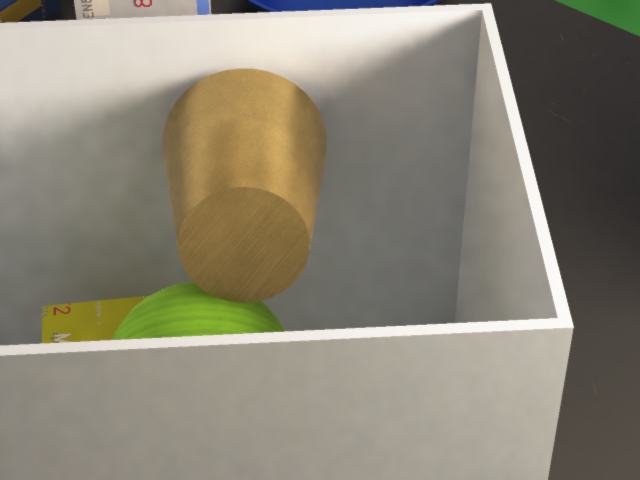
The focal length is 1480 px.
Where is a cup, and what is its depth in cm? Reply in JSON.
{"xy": [244, 181], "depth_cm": 59.9}
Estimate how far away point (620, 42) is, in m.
1.017
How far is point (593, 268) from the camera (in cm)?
85.8
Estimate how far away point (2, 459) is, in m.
0.556
